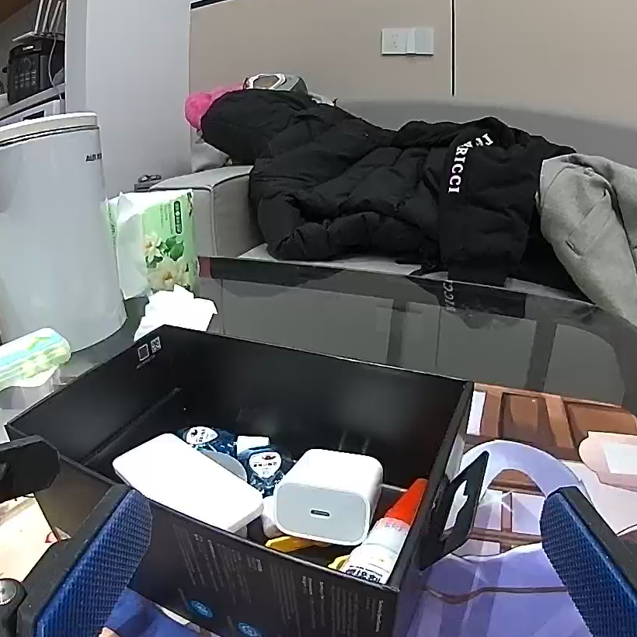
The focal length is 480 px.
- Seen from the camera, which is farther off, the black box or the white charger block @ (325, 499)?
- The white charger block
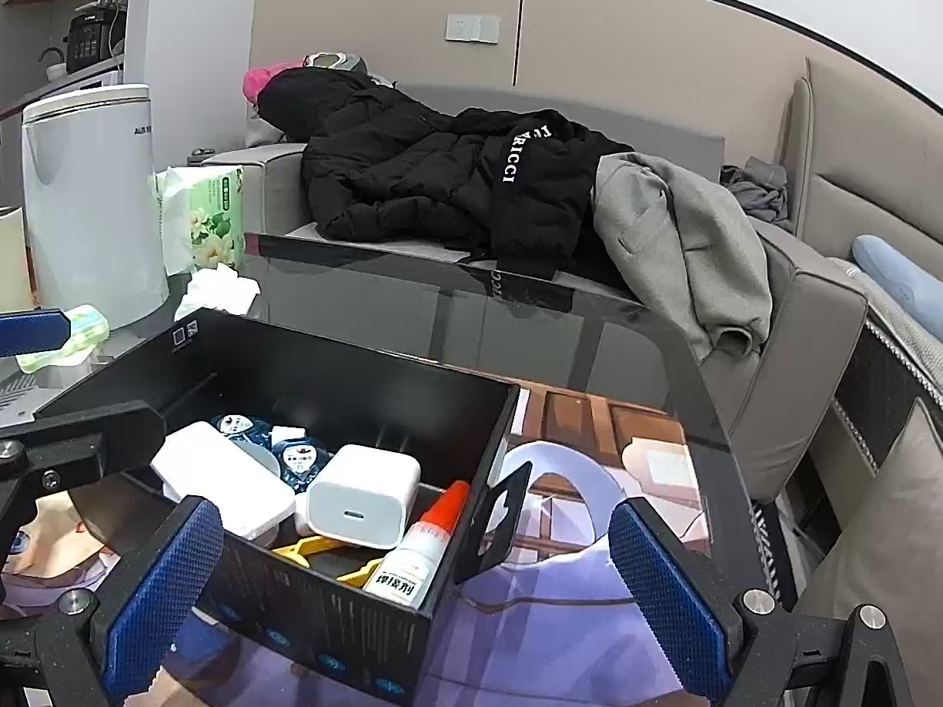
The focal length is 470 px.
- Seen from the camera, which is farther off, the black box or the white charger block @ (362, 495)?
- The black box
